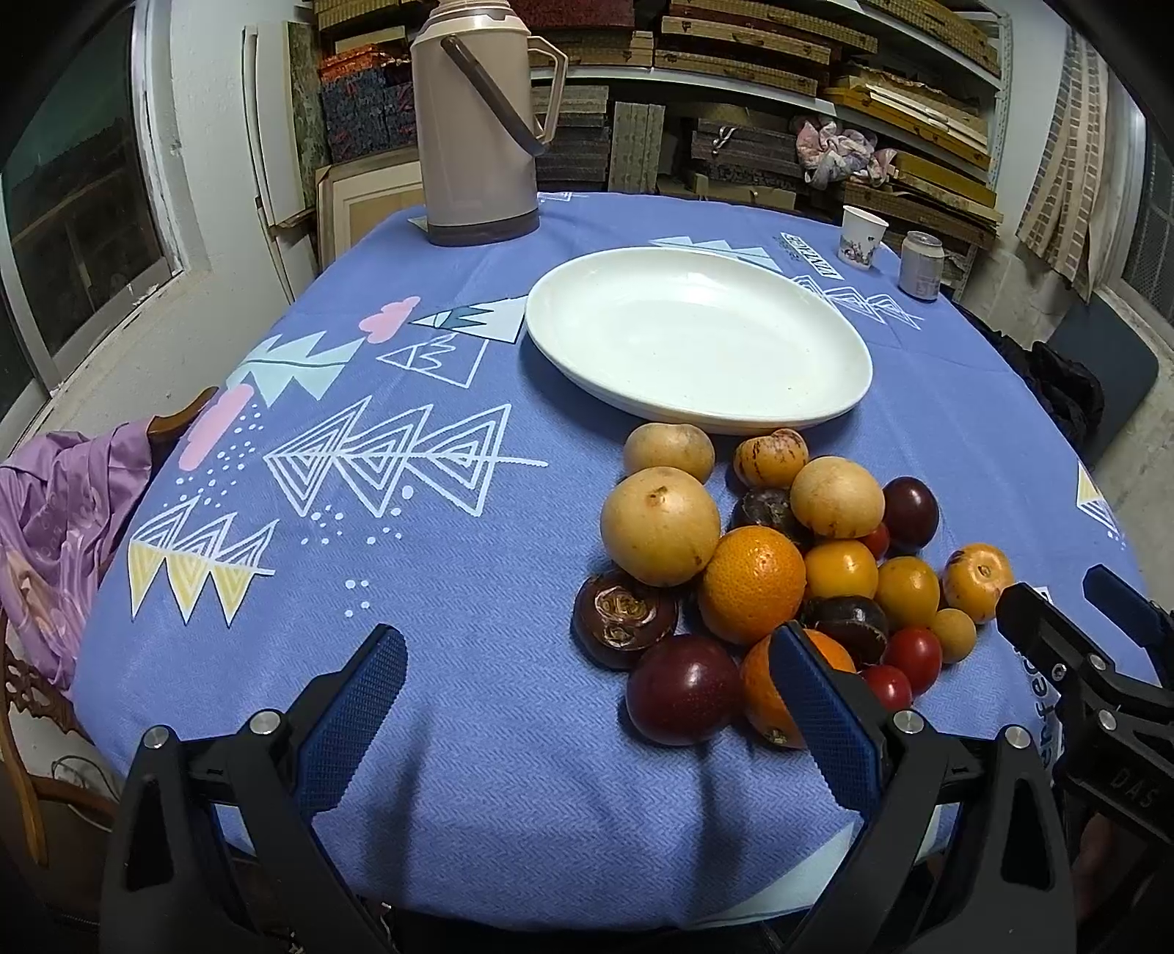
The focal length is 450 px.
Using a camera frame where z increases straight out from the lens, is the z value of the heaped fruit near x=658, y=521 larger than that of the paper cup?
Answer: no
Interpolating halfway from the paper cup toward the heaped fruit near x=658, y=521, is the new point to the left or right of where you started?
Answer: left
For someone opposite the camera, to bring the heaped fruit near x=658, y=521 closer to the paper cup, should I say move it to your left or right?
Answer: left
